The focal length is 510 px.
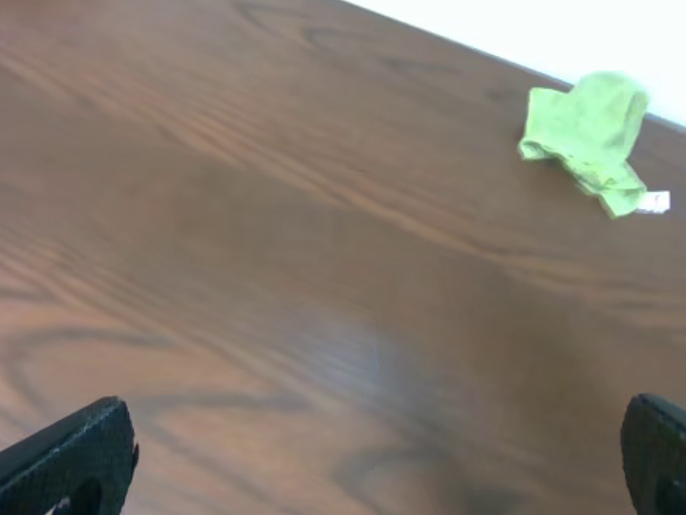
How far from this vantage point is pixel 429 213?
0.471m

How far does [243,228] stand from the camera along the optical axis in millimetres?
428

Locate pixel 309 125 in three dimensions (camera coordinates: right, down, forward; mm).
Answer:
(-33, -134, 514)

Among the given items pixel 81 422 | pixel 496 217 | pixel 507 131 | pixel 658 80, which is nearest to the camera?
pixel 81 422

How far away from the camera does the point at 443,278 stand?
1.410 ft

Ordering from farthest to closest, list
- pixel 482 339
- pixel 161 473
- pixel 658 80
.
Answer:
pixel 658 80, pixel 482 339, pixel 161 473

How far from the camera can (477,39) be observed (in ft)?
2.162

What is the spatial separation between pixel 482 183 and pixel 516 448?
10.30 inches

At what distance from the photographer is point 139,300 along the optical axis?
377mm

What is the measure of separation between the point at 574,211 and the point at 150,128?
42.3cm

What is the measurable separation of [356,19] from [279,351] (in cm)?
47.4

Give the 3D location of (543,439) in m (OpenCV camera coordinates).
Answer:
(0.146, 0.132, 0.360)

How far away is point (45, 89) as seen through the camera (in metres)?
0.485

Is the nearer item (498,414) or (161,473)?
(161,473)

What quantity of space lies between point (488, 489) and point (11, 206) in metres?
0.412

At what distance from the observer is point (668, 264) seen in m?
0.482

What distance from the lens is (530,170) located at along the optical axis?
1.742 ft

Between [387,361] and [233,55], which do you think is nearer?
[387,361]

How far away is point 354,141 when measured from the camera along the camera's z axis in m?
0.513

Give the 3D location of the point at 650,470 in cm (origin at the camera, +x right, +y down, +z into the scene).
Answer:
(5.3, 3.6, 8.4)

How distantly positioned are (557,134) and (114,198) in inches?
17.09

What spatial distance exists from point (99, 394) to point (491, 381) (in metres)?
0.274

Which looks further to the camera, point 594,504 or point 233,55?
point 233,55
